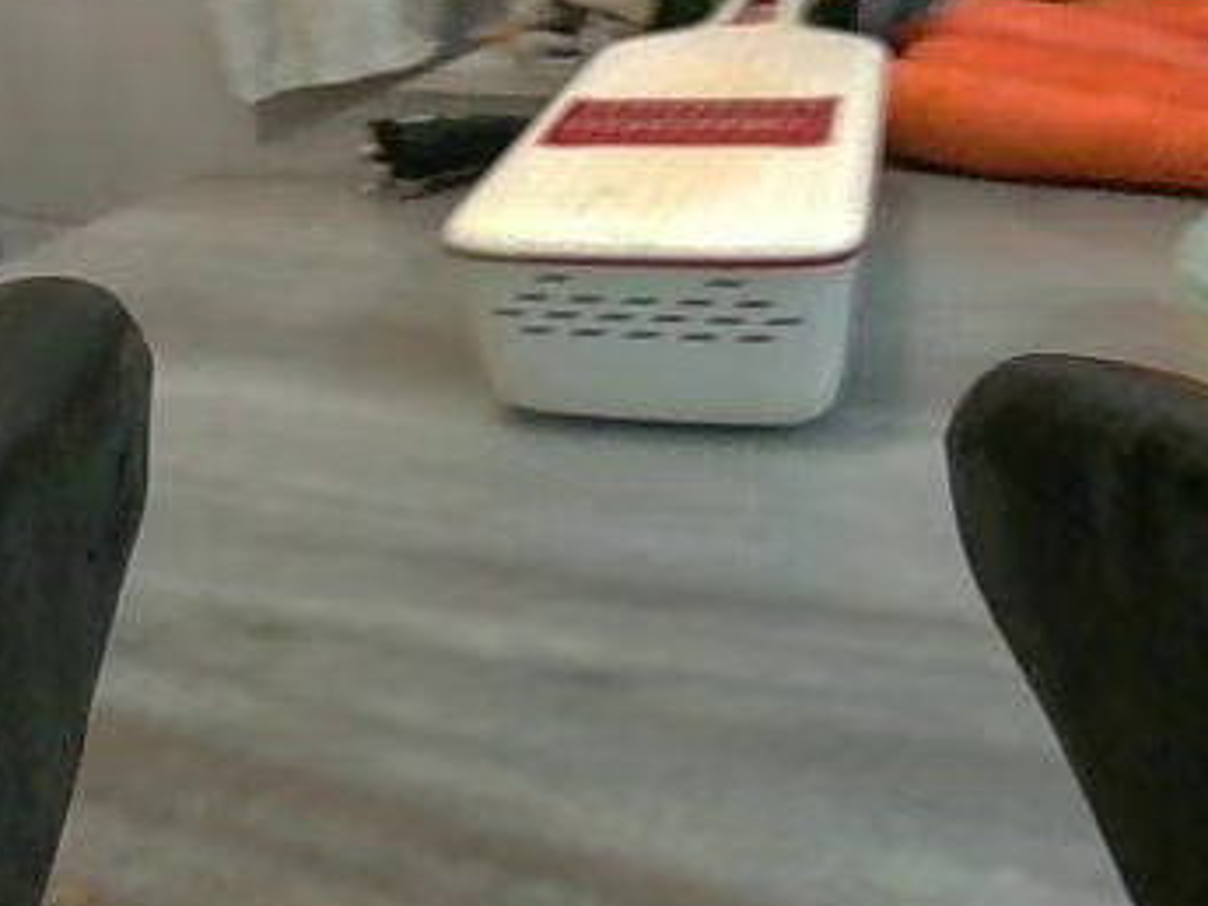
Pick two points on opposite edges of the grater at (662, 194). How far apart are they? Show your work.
Actual size ~ 10.1 cm
Edge pixels: (481, 181), (872, 209)
Apparent size = sqrt((872 - 481)**2 + (209 - 181)**2) = 392 px
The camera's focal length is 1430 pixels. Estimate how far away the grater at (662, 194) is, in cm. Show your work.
Depth = focal length * actual size / apparent size = 1430 * 10.1 / 392 = 36.8 cm
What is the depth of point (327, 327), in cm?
44.5
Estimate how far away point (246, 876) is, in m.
0.229
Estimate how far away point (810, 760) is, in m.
0.242
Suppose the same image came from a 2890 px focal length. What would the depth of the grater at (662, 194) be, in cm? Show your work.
Depth = focal length * actual size / apparent size = 2890 * 10.1 / 392 = 74.5 cm
